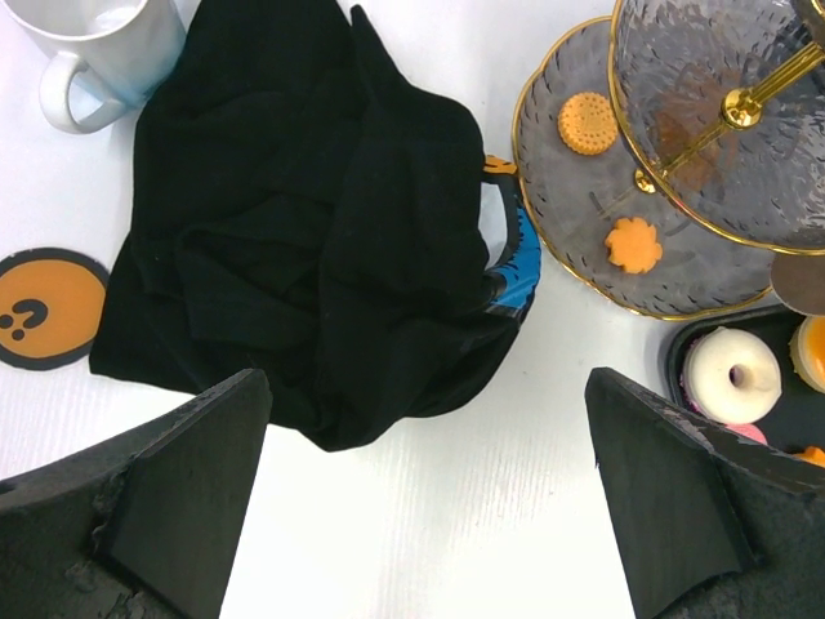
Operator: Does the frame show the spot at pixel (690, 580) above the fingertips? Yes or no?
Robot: No.
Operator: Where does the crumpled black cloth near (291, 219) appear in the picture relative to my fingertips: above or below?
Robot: In the picture, the crumpled black cloth near (291, 219) is above the fingertips.
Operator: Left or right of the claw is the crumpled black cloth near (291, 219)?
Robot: For the crumpled black cloth near (291, 219), it's left.
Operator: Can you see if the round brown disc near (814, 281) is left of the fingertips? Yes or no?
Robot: No.
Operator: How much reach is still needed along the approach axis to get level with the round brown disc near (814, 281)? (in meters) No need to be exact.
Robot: Still 0.16 m.
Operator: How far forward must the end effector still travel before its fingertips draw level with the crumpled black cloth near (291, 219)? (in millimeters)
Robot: The crumpled black cloth near (291, 219): 184 mm.
